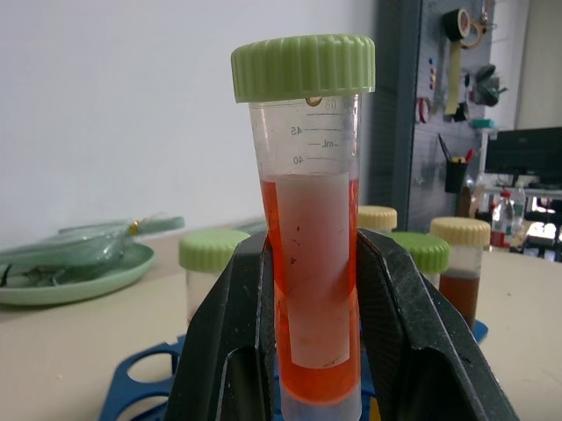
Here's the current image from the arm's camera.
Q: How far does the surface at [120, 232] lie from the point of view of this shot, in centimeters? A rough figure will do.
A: approximately 42 cm
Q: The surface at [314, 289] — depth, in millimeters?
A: approximately 91 mm
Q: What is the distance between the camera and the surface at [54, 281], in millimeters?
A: approximately 375 mm
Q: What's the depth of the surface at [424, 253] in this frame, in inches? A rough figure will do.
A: approximately 6 in
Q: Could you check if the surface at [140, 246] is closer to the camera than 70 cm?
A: yes
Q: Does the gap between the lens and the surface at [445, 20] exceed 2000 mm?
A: no
